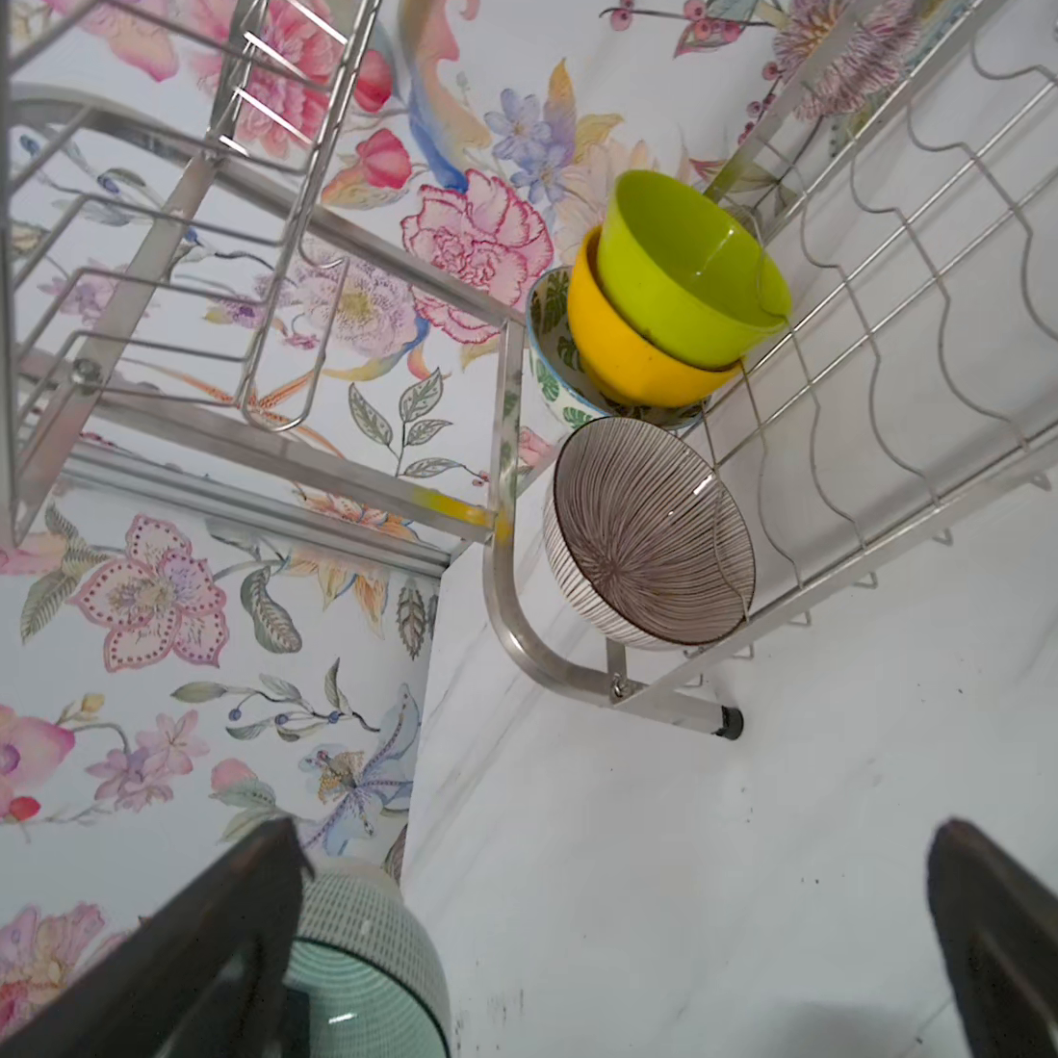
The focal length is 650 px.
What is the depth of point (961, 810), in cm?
25.0
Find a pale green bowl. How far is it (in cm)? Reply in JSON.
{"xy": [703, 260], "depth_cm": 38.0}
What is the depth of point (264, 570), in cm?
79.8
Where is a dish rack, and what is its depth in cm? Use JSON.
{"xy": [870, 376], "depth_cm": 35.1}
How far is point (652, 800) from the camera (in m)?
0.40
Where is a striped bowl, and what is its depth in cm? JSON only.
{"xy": [652, 556], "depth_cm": 34.2}
